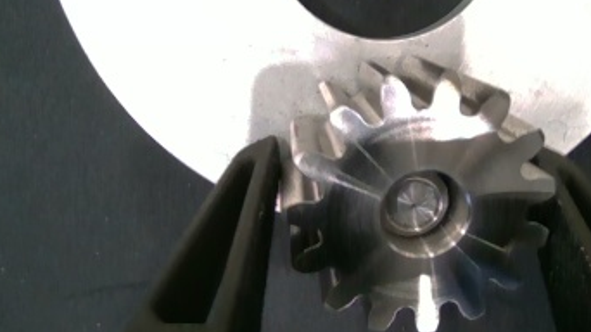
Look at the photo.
What's the distance to the spot at pixel (311, 156) from the camera position? Report lengths in mm. Approximately 102 mm.
For this image, determine the depth of the larger gear at (415, 220). Report lengths in mm. Approximately 104 mm.
Find the real distance, not the image one, between the larger gear at (415, 220) and the spot at pixel (311, 156). Report lengths in mm. Approximately 23 mm.
